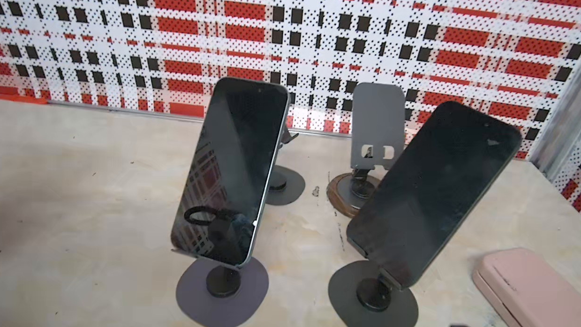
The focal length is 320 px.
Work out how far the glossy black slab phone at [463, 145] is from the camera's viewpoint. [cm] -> 25.7 centimeters.
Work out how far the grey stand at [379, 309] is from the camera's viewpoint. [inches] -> 11.6 inches.
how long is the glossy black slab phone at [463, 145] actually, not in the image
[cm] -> 14.5 centimeters.
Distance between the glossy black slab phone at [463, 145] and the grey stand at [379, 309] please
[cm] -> 15.6 centimeters.
